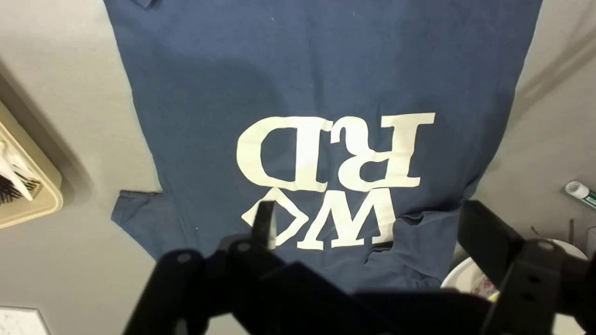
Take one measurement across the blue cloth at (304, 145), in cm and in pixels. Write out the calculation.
True size ≈ 44.1 cm
Edge pixels: (148, 145), (497, 145)
Size in the image = 497 − 148 = 349 px
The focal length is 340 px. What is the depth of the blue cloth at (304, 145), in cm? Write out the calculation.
Depth = focal length × true size / size in the image = 340 × 44.1 / 349 = 43.0 cm
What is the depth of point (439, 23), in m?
0.355
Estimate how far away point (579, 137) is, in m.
0.420
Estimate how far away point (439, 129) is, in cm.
41.5
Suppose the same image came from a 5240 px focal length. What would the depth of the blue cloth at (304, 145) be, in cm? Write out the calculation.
Depth = focal length × true size / size in the image = 5240 × 44.1 / 349 = 662.1 cm
